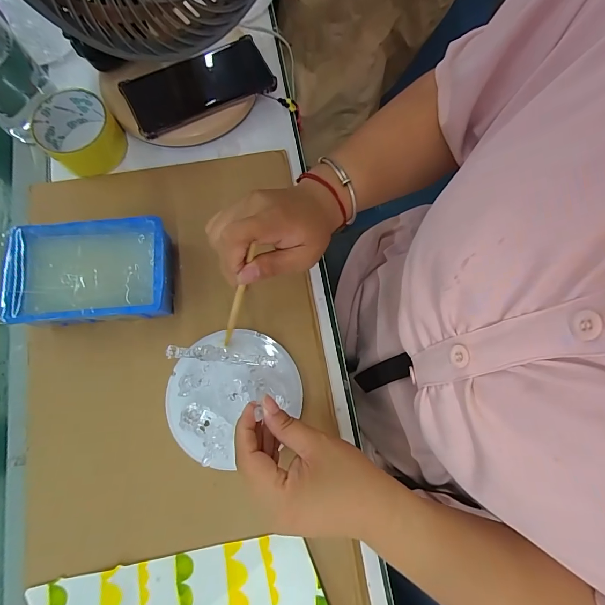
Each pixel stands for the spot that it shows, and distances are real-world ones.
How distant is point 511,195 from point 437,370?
4.89 inches

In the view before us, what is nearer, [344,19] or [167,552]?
[167,552]

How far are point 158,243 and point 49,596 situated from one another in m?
0.327

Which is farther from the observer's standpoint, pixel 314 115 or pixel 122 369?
pixel 314 115

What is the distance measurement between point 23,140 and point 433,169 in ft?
1.536

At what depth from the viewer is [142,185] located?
40.9cm

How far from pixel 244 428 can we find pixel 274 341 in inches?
4.78

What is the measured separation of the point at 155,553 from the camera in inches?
12.60

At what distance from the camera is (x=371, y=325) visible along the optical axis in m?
0.435

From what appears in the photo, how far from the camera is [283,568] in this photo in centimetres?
31.6

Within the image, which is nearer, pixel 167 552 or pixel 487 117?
pixel 487 117

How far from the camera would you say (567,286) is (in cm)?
18.6

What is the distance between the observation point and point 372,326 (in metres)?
0.432

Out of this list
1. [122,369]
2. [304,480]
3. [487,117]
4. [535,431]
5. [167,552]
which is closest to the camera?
[535,431]

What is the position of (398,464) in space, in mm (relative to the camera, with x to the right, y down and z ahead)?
(115, 193, 424)

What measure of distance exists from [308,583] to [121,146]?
0.498 metres

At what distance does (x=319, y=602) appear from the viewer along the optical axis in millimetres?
304

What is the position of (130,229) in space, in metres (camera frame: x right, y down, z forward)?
(-0.168, -0.071, 0.346)

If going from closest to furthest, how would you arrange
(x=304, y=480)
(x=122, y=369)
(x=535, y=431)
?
(x=535, y=431) < (x=304, y=480) < (x=122, y=369)

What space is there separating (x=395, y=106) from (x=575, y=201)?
205 millimetres

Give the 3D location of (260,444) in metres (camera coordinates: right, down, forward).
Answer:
(-0.032, 0.108, 0.269)

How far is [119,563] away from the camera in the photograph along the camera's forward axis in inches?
12.41

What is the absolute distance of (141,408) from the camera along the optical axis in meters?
0.382
